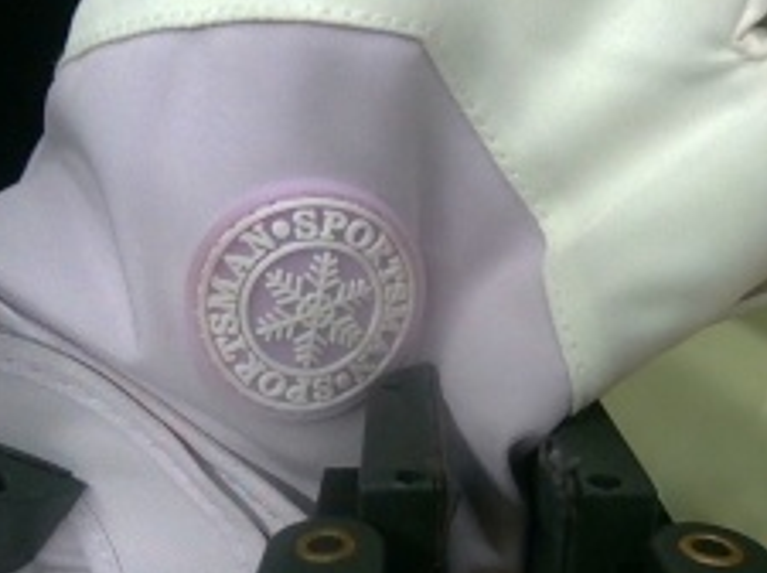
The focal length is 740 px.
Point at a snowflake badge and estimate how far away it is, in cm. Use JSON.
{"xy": [311, 305], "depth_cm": 8.9}
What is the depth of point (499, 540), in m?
0.10
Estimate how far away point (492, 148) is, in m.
0.09
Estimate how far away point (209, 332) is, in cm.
8.9
